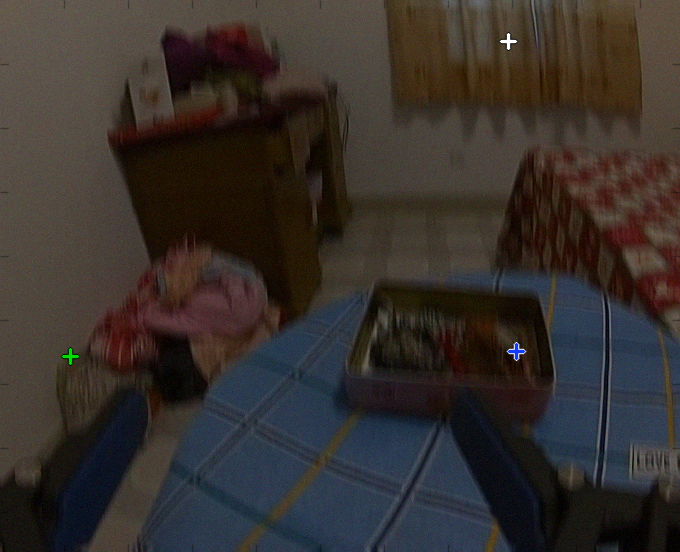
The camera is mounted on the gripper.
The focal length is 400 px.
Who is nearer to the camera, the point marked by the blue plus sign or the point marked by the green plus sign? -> The point marked by the blue plus sign.
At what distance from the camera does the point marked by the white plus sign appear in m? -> Roughly 1.72 m from the viewpoint.
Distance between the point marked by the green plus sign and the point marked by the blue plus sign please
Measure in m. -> Just about 1.21 m.
